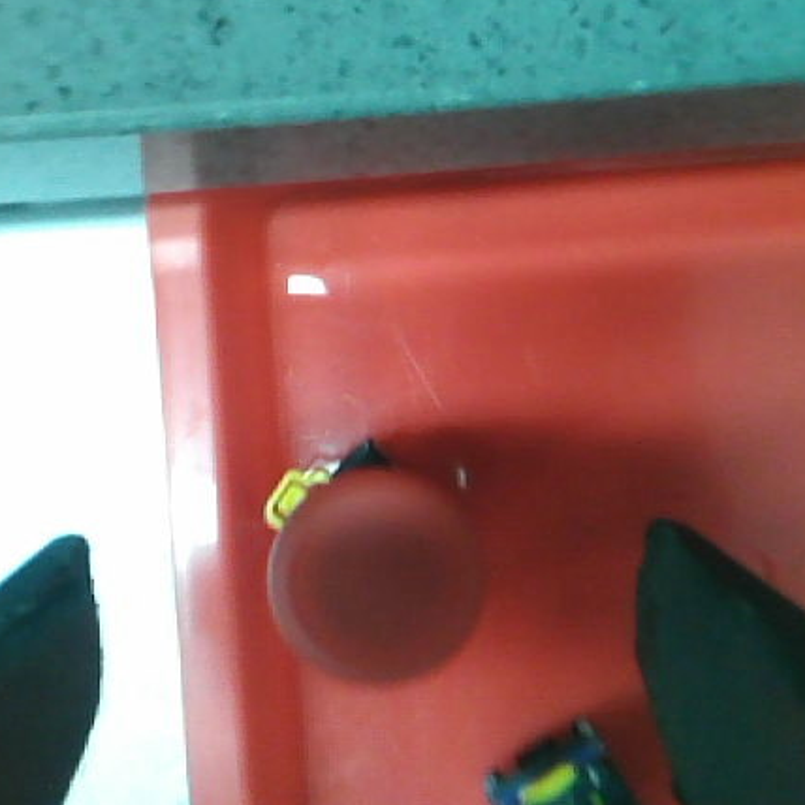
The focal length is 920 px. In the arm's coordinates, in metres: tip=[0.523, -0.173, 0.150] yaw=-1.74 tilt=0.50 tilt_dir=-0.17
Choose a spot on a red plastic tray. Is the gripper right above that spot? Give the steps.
Red plastic tray: pixel (728, 348)
Going straight down, the gripper lands at: (386, 569)
Error right in the picture ≈ 0.089 m
Error up in the picture ≈ 0.047 m
Picture right, in the arm's axes = (cos(yaw), sin(yaw)) = (cos(-1.74), sin(-1.74)) = (-0.168, -0.986)
Picture up, in the arm's axes = (-sin(yaw), cos(yaw)) = (0.986, -0.168)
Move = error right × picture right + error up × picture up = 0.089 × (-0.168, -0.986) + 0.047 × (0.986, -0.168) = (0.031, -0.096) m
New position = tip + move = (0.523, -0.173) + (0.031, -0.096) = (0.554, -0.269) m
Distance to move = √(0.031² + (-0.096)²) = 0.101 m
Lined up (within 0.02 m)? 0.101 ≥ 0.02, so no
